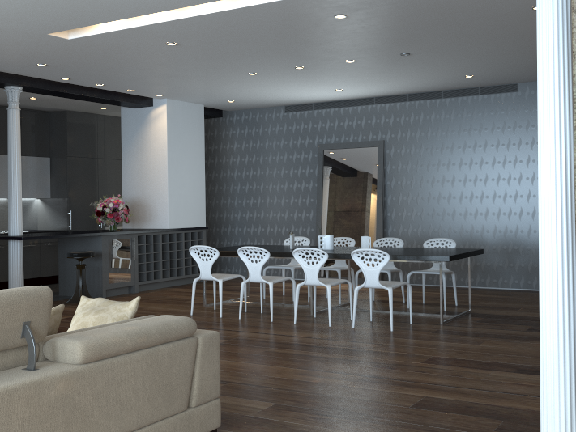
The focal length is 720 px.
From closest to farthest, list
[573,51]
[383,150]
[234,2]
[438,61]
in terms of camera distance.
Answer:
1. [573,51]
2. [234,2]
3. [438,61]
4. [383,150]

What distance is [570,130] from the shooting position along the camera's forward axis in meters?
3.04

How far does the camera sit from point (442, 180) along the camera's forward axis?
10874 millimetres

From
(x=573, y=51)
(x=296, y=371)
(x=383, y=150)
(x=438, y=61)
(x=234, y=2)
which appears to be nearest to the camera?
(x=573, y=51)

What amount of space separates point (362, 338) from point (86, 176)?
25.2 ft

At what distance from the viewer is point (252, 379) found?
211 inches

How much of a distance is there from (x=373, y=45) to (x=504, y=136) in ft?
11.6

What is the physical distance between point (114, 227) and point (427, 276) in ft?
15.8

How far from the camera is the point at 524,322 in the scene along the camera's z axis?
755cm

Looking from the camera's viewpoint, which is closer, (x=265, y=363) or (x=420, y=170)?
(x=265, y=363)

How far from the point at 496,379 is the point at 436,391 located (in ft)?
1.82

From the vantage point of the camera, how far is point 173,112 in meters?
11.5

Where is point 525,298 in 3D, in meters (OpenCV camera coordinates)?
(3.14, 1.09, 9.41)

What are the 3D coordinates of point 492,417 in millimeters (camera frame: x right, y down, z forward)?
(1217, 1204, 4263)

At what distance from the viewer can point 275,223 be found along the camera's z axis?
41.1ft

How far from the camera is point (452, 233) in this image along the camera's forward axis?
10.8 meters

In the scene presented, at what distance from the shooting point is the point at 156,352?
3627mm

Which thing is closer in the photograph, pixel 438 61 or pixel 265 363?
pixel 265 363

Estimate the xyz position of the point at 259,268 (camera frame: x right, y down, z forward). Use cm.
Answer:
(-31, 59, 802)

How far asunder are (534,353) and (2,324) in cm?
443

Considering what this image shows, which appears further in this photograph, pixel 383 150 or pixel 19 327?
pixel 383 150

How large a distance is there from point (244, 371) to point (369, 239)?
3.19 metres

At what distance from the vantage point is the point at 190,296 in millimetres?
10329
